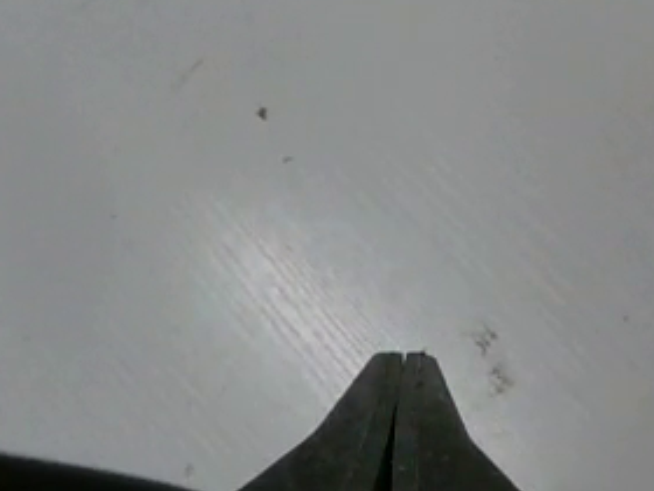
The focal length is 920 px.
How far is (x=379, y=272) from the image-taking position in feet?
1.104

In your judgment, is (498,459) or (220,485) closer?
(498,459)

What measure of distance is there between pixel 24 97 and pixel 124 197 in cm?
7.2

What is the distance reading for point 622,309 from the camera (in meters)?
0.306

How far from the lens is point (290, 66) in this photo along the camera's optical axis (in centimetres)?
37.6

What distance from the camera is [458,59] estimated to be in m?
0.355

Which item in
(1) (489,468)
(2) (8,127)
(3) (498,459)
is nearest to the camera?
(1) (489,468)

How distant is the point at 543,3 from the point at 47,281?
0.223 m

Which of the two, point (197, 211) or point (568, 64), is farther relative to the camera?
point (197, 211)

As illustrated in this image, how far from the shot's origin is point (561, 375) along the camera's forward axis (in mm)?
305

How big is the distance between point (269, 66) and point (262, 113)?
0.83 inches

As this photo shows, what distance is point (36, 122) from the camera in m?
0.402

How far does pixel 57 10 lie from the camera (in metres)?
0.419

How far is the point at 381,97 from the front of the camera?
360mm

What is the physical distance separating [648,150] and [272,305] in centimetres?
14.9

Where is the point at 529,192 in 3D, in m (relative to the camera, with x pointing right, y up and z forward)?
(0.074, 0.019, 0.330)

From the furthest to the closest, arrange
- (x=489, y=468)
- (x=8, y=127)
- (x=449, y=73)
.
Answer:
(x=8, y=127) > (x=449, y=73) > (x=489, y=468)

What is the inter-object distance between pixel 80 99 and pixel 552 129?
0.198m

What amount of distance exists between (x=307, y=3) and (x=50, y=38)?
0.381ft

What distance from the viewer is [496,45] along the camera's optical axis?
353mm

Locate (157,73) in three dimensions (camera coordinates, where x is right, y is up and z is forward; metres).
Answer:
(-0.069, 0.071, 0.393)

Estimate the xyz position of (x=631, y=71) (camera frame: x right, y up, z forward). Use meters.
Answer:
(0.114, 0.065, 0.333)

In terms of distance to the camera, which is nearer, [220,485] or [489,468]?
[489,468]
